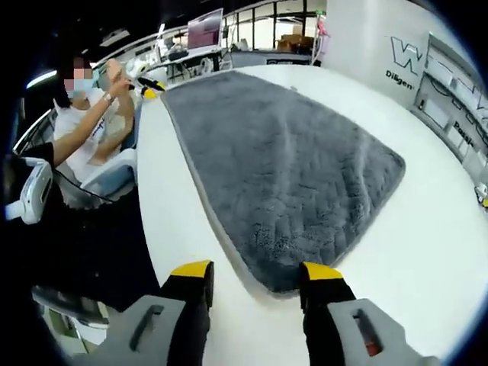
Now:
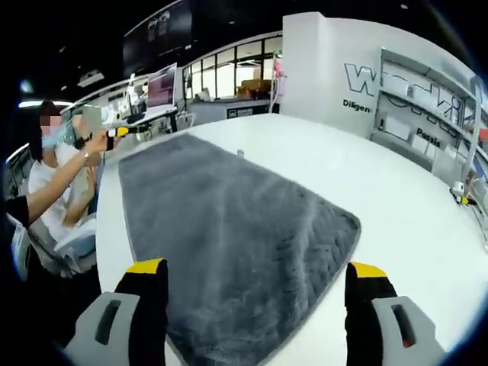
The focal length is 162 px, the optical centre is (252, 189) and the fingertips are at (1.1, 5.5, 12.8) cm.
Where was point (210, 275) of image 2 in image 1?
[279, 174]
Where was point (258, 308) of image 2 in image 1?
[326, 207]
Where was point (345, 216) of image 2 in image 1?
[392, 155]
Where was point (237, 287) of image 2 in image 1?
[306, 187]
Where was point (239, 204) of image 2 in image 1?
[300, 124]
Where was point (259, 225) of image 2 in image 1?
[321, 142]
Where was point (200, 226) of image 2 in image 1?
[263, 137]
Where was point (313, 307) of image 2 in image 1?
[372, 216]
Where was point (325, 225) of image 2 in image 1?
[377, 157]
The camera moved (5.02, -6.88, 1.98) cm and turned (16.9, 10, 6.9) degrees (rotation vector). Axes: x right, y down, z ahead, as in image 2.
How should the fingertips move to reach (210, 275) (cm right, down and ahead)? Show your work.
Same point in image 1: (279, 174)
Lens distortion: too large to triangulate
Depth by eye ≈ 17.3 cm
Right of the camera ≈ -5.1 cm
Down from the camera ≈ 10.6 cm
From the fingertips = (right, down, depth) - fingertips = (-5.1, 10.6, 17.3) - (1.1, 5.5, 12.8) = (-6.2, 5.1, 4.5) cm
Would closing now pinch that exact spot? no
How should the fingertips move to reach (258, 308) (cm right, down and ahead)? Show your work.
Same point in image 1: (326, 207)
Lens distortion: too large to triangulate
Depth by eye ≈ 13.9 cm
Right of the camera ≈ 0.6 cm
Down from the camera ≈ 12.8 cm
From the fingertips = (right, down, depth) - fingertips = (0.6, 12.8, 13.9) - (1.1, 5.5, 12.8) = (-0.5, 7.3, 1.1) cm
Would closing now pinch that exact spot? no
